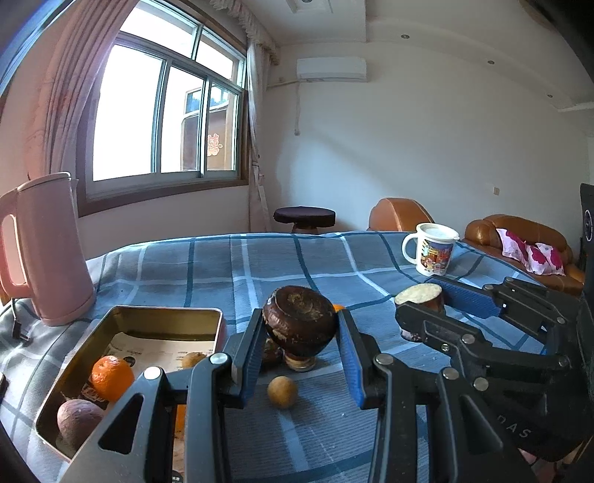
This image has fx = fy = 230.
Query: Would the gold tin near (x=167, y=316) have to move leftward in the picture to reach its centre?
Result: No.
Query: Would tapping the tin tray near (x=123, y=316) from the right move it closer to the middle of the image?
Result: No.
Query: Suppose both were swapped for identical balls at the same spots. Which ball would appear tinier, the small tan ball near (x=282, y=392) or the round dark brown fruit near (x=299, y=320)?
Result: The small tan ball.
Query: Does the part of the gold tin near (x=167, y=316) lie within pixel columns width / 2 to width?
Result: No.
